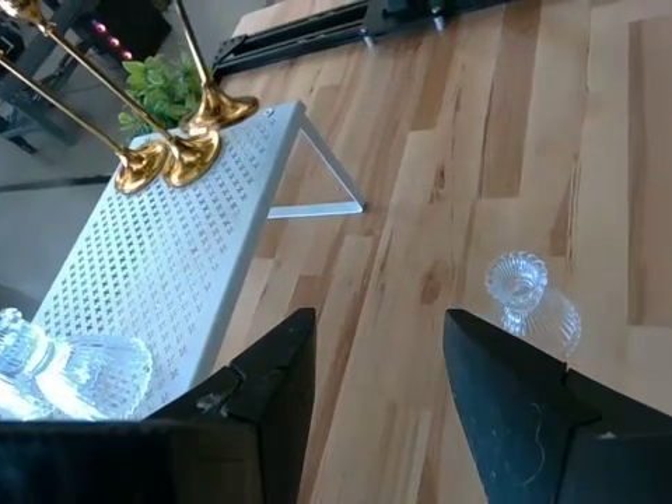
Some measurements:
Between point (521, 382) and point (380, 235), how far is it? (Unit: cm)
41.5 centimetres
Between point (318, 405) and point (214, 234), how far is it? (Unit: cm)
18.2 centimetres
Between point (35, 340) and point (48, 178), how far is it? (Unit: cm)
358.7 centimetres
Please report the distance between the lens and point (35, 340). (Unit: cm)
26.6 centimetres
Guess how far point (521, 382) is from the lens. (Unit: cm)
6.8 centimetres
